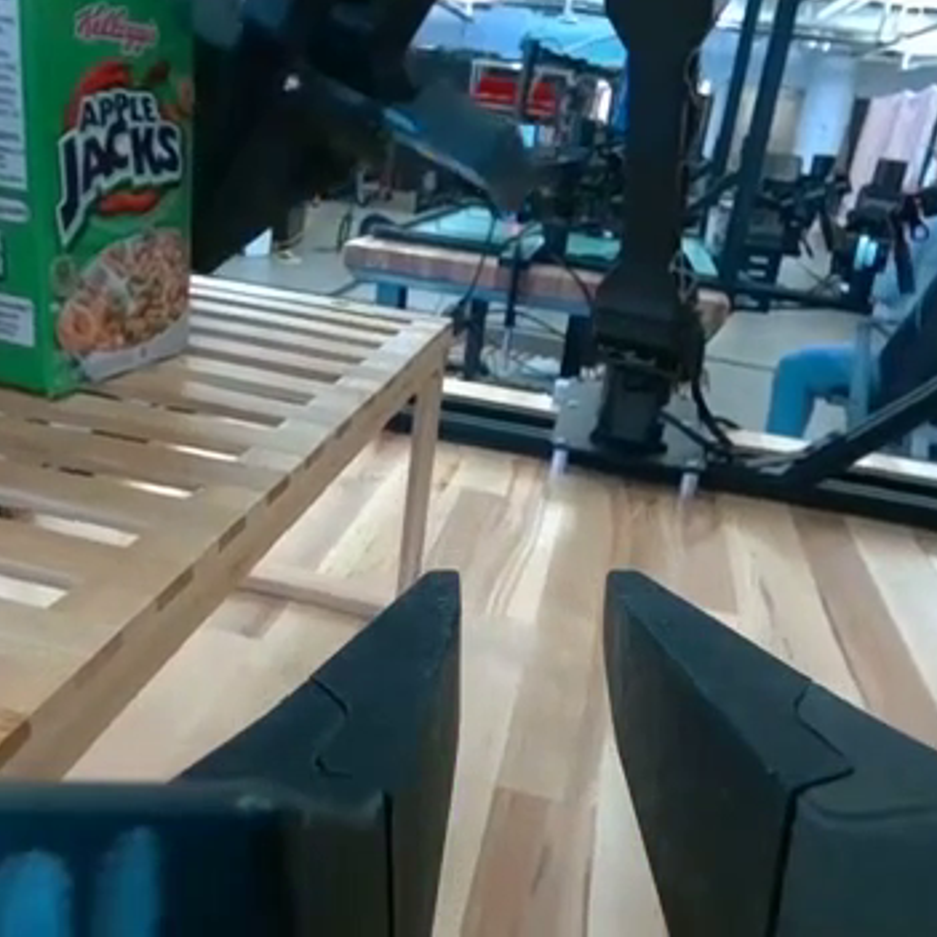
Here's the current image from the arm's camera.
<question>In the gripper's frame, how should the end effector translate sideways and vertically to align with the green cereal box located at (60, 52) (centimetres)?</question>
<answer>left 12.1 centimetres; up 8.1 centimetres</answer>
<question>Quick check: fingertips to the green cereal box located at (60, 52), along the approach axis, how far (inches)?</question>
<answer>approx. 6.3 inches</answer>
